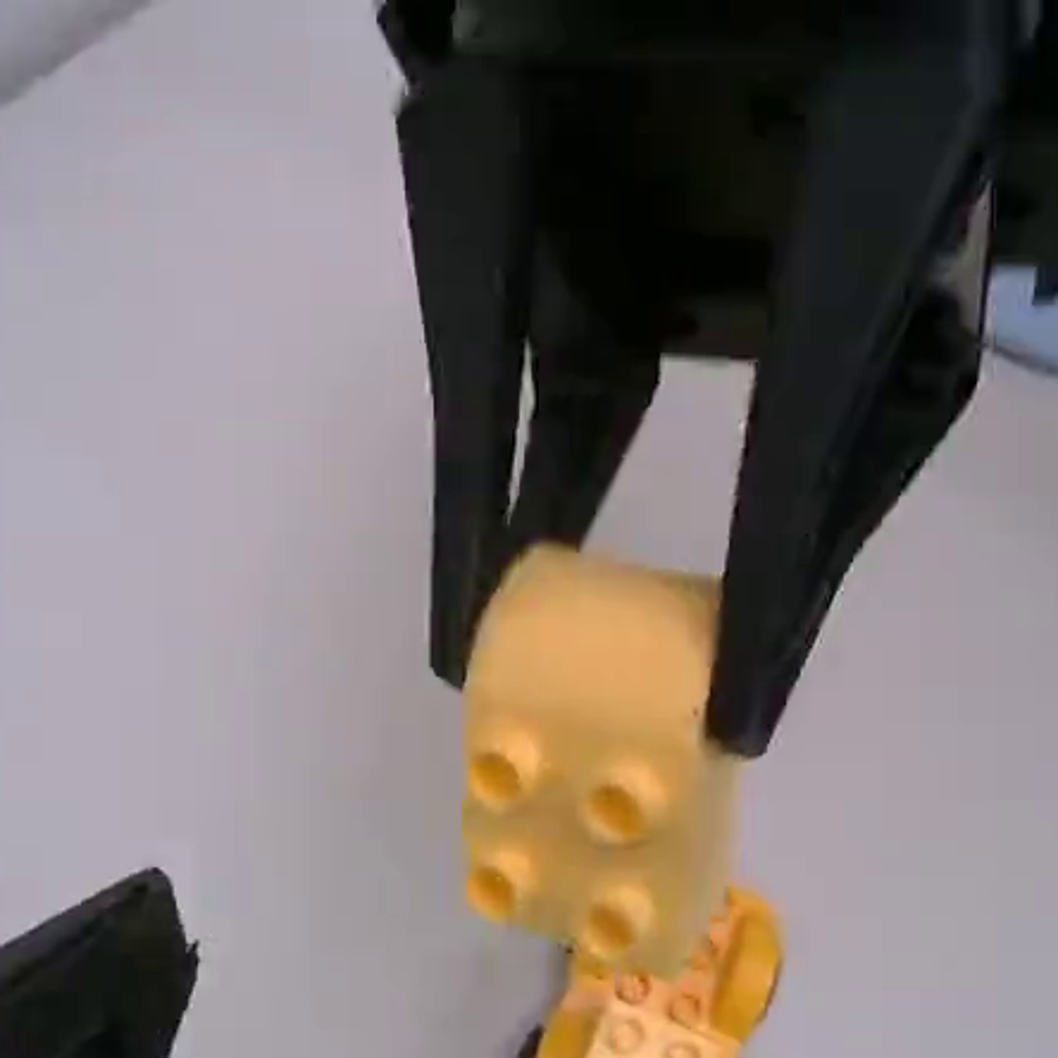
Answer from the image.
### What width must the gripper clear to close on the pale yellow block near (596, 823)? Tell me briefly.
My estimate is 1.3 inches.

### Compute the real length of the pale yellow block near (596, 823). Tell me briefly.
Roughly 1.9 inches.

